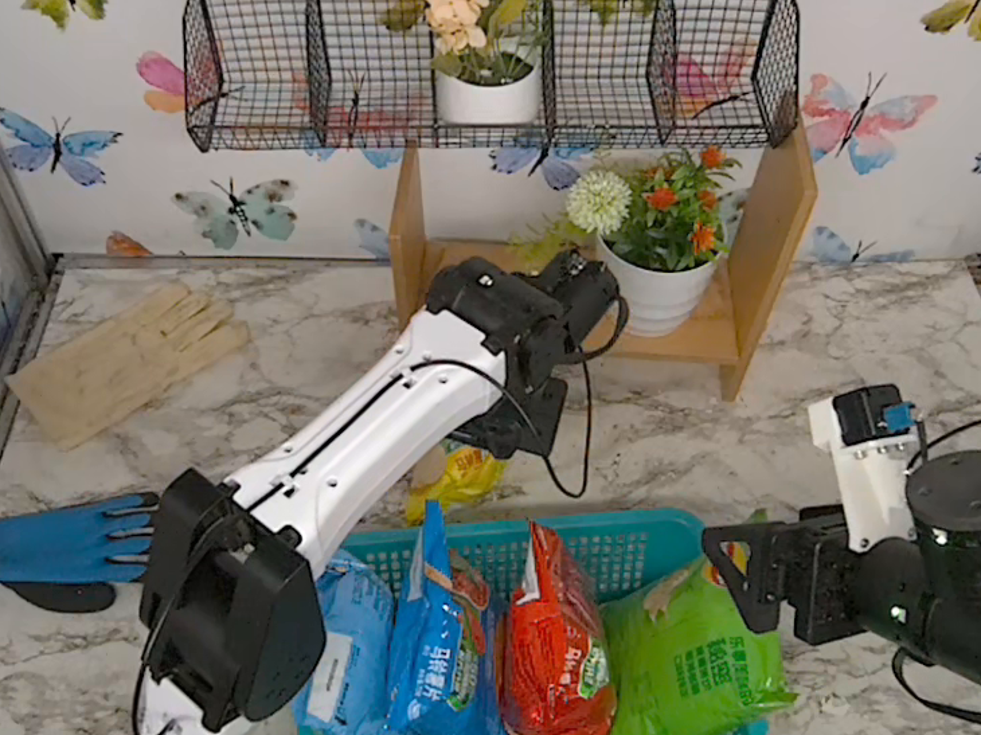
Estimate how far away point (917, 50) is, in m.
1.034
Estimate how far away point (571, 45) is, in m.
1.005
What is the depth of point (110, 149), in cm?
114.5
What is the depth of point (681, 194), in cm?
97.1
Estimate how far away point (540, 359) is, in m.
0.652
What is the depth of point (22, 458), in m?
1.064
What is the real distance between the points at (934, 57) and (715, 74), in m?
0.229
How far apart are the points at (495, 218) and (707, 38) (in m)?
0.302
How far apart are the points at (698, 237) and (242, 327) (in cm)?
52.5
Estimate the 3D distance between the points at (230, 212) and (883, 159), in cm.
75.8
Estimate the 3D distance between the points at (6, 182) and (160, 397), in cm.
31.2
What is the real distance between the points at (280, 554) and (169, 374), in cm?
65.3
